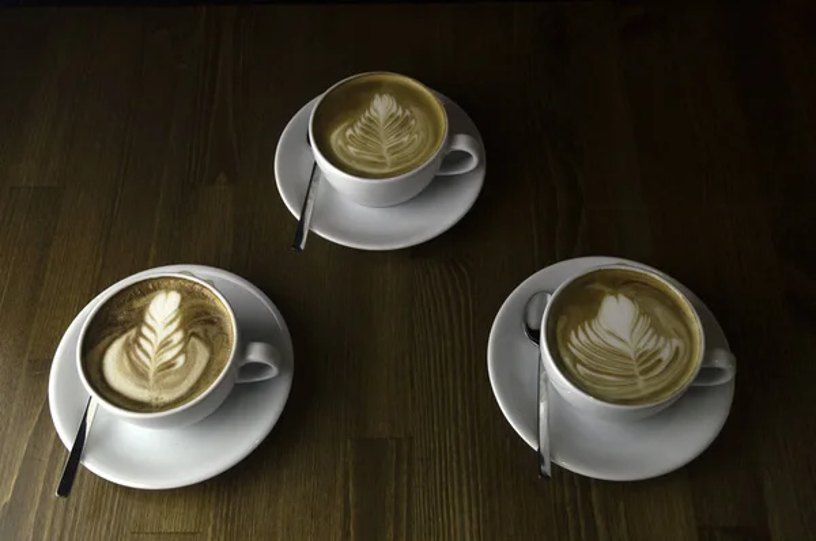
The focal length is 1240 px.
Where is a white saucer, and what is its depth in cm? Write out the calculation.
Location: (187, 442)
Edge pixels: (83, 453), (290, 350)
Size in the image = √((290 − 83)² + (453 − 350)²) = 231 px
True size ≈ 14.3 cm
Depth = focal length × true size ÷ size in the image = 1240 × 14.3 ÷ 231 = 76.8 cm
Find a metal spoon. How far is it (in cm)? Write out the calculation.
Location: (543, 384)
Edge pixels: (535, 294), (547, 477)
Size in the image = √((547 − 535)² + (477 − 294)²) = 183 px
True size ≈ 11.9 cm
Depth = focal length × true size ÷ size in the image = 1240 × 11.9 ÷ 183 = 80.6 cm
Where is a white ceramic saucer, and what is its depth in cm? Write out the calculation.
Location: (593, 434)
Edge pixels: (490, 339), (702, 450)
Size in the image = √((702 − 490)² + (450 − 339)²) = 239 px
True size ≈ 14.9 cm
Depth = focal length × true size ÷ size in the image = 1240 × 14.9 ÷ 239 = 77.3 cm
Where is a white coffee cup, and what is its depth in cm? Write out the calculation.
Location: (215, 394)
Edge pixels: (76, 362), (278, 370)
Size in the image = √((278 − 76)² + (370 − 362)²) = 202 px
True size ≈ 12.3 cm
Depth = focal length × true size ÷ size in the image = 1240 × 12.3 ÷ 202 = 75.5 cm
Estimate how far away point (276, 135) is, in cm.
91.6
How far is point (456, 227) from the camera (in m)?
0.871
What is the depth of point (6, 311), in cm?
83.5
